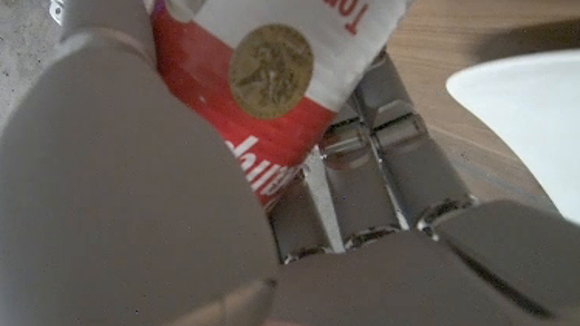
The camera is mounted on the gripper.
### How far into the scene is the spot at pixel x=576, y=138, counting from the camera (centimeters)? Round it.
The camera is 21 cm from the spot at pixel x=576, y=138.

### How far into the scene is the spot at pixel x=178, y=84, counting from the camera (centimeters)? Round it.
The camera is 8 cm from the spot at pixel x=178, y=84.

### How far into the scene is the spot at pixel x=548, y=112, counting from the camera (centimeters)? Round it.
The camera is 21 cm from the spot at pixel x=548, y=112.

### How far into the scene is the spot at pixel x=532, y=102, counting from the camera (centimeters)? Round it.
The camera is 21 cm from the spot at pixel x=532, y=102.

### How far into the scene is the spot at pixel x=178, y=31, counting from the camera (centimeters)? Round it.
The camera is 8 cm from the spot at pixel x=178, y=31.

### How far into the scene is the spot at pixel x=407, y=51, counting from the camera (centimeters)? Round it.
The camera is 29 cm from the spot at pixel x=407, y=51.

